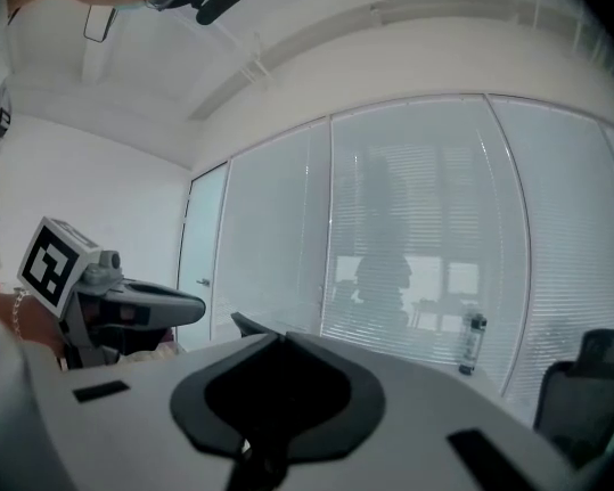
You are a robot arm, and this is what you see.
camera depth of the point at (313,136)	1.141 metres
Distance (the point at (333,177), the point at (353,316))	0.806 metres
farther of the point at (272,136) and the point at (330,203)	the point at (272,136)
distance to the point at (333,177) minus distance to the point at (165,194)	-0.818 metres
